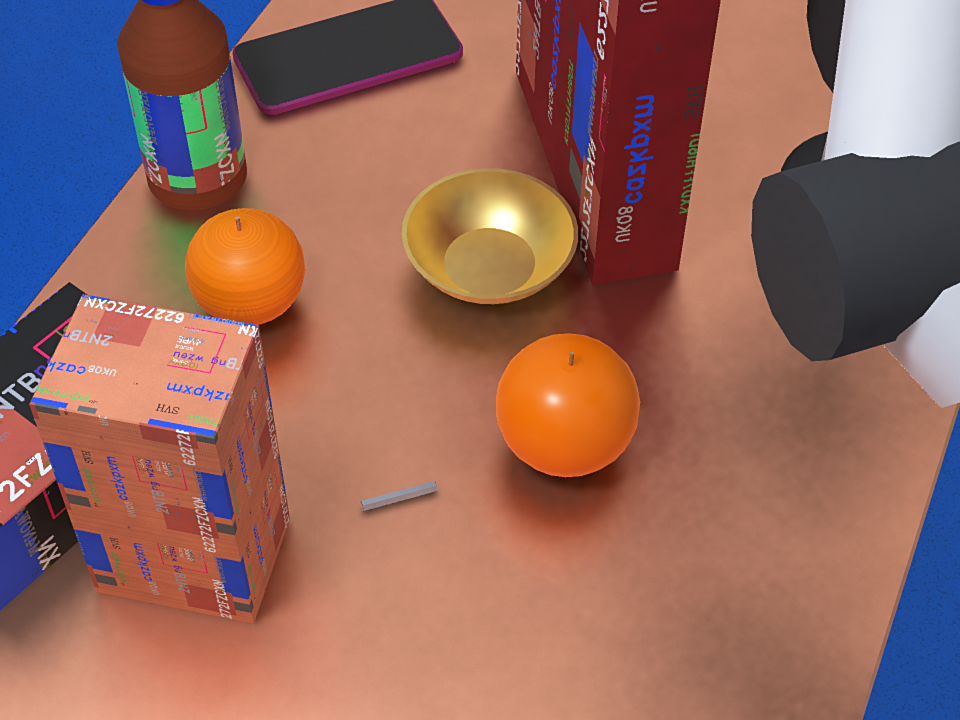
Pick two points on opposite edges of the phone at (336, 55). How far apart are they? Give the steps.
Actual size ~ 15.1 cm
Edges: (245, 82), (447, 23)
Apparent size = sqrt((447 - 245)**2 + (82 - 23)**2) = 210 px
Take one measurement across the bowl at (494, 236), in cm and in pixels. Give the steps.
Actual size ~ 10.8 cm
Edges: (402, 236), (577, 236)
Apparent size = 577 - 402 = 175 px
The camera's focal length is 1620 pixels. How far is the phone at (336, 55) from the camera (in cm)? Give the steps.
Depth = focal length * actual size / apparent size = 1620 * 15.1 / 210 = 116.5 cm
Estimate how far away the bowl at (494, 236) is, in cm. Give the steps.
Depth = focal length * actual size / apparent size = 1620 * 10.8 / 175 = 100.0 cm
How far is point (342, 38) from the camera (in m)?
1.137
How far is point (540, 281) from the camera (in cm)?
99.3
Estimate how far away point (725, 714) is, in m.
0.829
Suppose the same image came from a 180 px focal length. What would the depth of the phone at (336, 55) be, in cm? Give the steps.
Depth = focal length * actual size / apparent size = 180 * 15.1 / 210 = 12.9 cm
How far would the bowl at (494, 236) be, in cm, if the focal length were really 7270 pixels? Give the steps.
Depth = focal length * actual size / apparent size = 7270 * 10.8 / 175 = 448.7 cm
